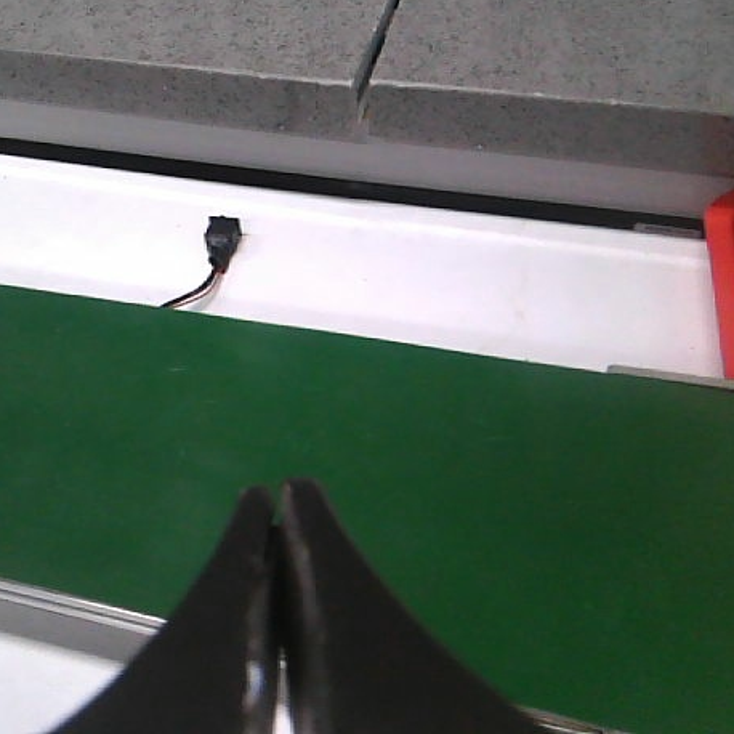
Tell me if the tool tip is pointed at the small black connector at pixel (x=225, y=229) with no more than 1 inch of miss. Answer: no
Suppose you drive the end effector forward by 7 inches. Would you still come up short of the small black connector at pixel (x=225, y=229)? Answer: yes
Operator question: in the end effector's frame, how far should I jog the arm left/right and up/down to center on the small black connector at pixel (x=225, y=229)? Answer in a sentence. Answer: Move 1.4 inches to the left and 1.8 inches down.
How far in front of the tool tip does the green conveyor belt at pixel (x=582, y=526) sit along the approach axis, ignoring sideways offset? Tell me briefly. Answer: 6.4 inches or so.
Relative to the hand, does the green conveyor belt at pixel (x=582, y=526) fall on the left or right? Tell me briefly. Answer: The green conveyor belt at pixel (x=582, y=526)? right.
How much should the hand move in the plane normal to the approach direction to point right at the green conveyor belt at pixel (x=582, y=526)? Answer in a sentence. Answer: In gripper coordinates, pointing the fingers straight at the green conveyor belt at pixel (x=582, y=526) calls for a shift of 4.5 inches to the right and 4.2 inches down.
